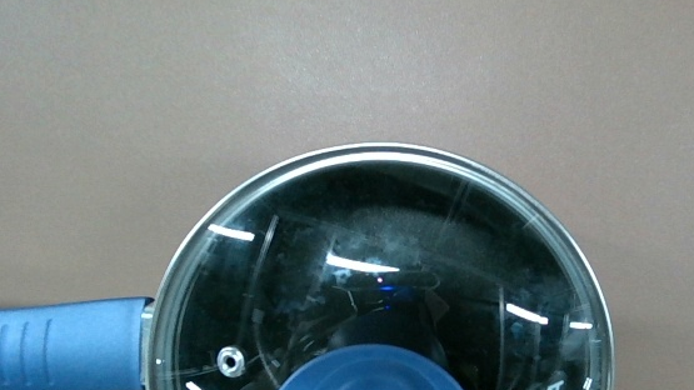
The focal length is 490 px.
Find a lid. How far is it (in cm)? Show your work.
Position in the image: (343, 234)
Edge pixels: (156, 305), (608, 320)
Size in the image = sqrt((608 - 156)**2 + (320 - 305)**2) = 452 px
Real size ~ 16.4 cm
Distance from the camera = focal length * real size / size in the image = 490 * 16.4 / 452 = 17.8 cm
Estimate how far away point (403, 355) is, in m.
0.13
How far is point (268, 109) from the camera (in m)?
0.25
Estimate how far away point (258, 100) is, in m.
0.25
